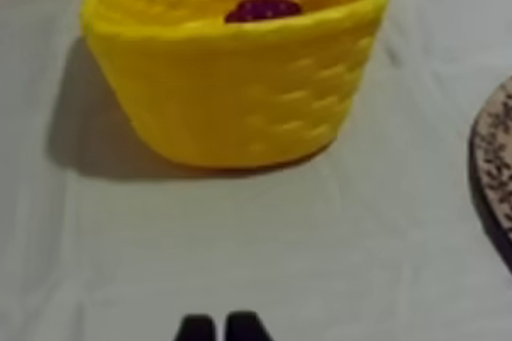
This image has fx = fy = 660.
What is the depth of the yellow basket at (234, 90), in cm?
39.0
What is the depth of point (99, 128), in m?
0.48
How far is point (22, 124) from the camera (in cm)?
49.9
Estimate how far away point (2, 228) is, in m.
0.42
